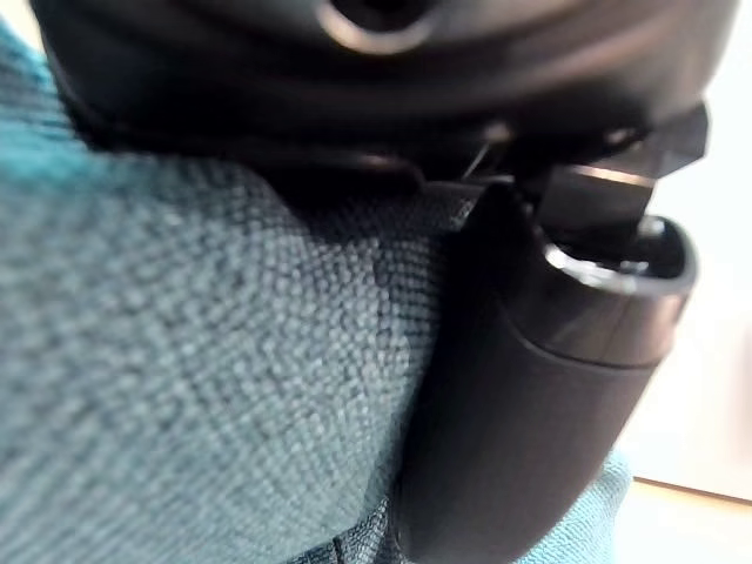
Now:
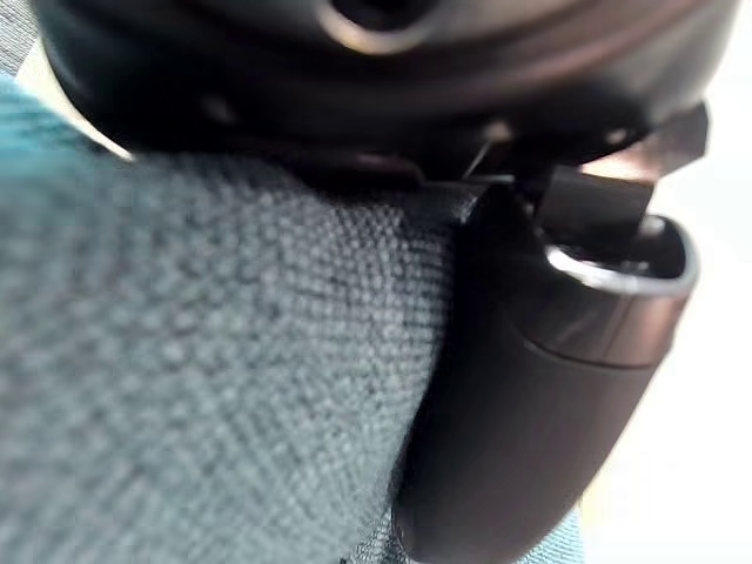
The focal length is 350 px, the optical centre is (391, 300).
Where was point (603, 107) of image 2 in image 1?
on the gripper
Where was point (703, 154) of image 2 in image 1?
on the gripper
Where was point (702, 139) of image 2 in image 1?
on the gripper
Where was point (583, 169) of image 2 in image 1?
moved
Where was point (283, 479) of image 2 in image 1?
moved
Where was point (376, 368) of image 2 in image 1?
moved
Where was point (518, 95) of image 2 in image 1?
on the gripper
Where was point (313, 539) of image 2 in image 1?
moved
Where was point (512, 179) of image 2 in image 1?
on the gripper
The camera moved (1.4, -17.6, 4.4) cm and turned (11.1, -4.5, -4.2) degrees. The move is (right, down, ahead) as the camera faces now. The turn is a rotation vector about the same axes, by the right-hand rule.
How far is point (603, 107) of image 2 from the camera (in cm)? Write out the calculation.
Match in image 1: it moves with the camera, so can't triangulate
Depth ≈ 4.8 cm
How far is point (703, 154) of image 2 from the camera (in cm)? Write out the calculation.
Match in image 1: it moves with the camera, so can't triangulate
Depth ≈ 5.6 cm
